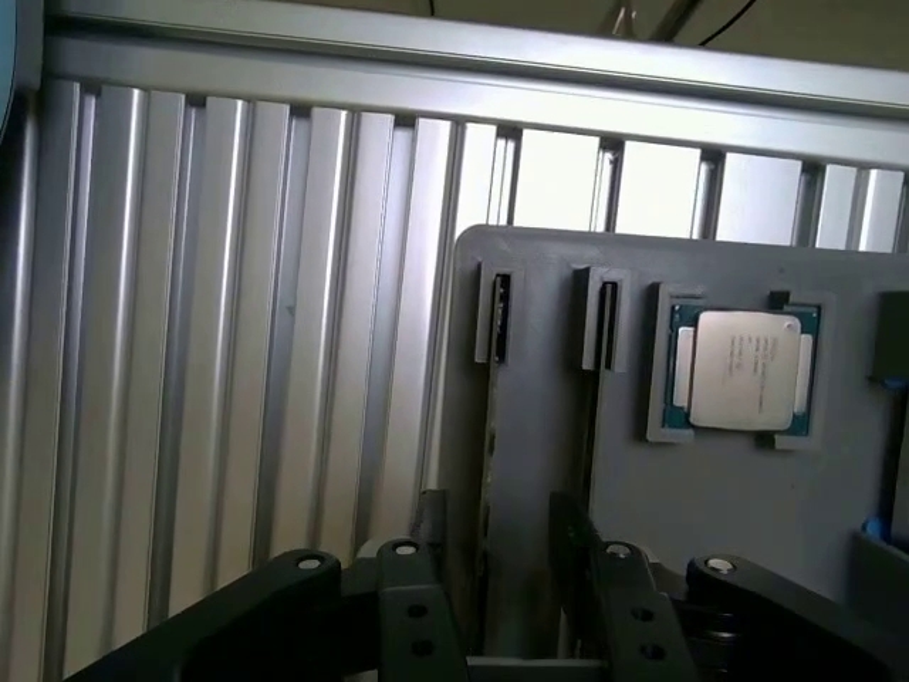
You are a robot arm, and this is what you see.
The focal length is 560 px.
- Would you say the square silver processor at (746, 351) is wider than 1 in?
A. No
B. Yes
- B
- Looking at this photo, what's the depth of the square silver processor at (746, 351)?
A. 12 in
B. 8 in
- B
